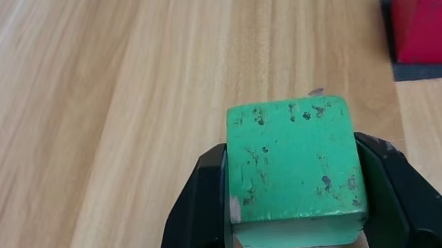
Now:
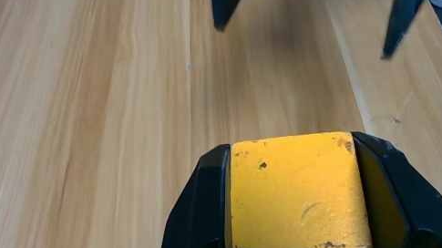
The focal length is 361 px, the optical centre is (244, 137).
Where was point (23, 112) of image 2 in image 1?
out of view
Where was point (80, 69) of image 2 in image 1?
out of view
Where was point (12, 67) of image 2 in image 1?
out of view
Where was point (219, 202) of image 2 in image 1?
on the gripper
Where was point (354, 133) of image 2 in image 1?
on the gripper
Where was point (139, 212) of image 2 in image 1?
[202, 1]
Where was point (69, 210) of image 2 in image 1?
out of view
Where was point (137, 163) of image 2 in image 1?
out of view
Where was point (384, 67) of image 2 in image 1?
out of view
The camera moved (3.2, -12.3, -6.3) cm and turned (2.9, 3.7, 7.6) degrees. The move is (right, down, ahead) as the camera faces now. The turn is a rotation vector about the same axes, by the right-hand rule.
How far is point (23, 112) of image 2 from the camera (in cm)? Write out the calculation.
In image 1: out of view, so can't triangulate
Depth ≈ 35.0 cm
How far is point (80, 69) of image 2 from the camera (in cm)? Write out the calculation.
In image 1: out of view, so can't triangulate
Depth ≈ 36.7 cm
